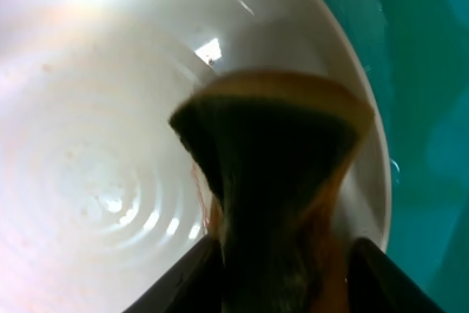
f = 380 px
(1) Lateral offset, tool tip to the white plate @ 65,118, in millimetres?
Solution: left by 70 mm
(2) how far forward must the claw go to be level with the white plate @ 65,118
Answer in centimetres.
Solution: 3.8 cm
